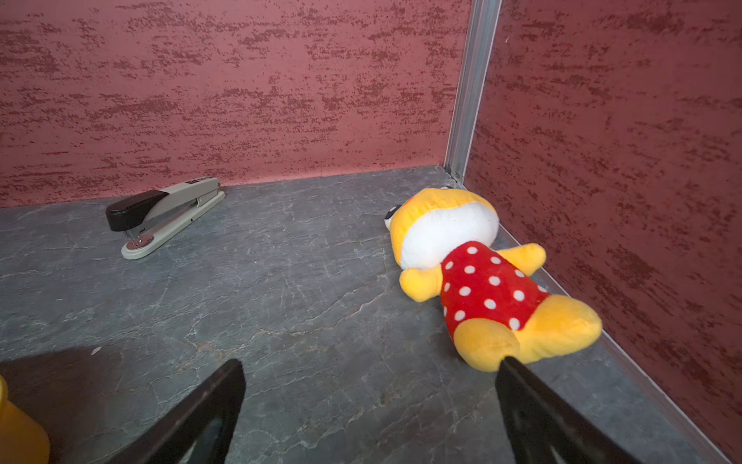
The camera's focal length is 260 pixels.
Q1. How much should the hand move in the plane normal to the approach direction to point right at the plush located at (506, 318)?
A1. 10.0 centimetres to the right, 5.0 centimetres down

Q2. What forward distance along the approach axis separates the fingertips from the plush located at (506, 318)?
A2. 7.9 centimetres

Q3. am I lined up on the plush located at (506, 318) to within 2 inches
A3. no

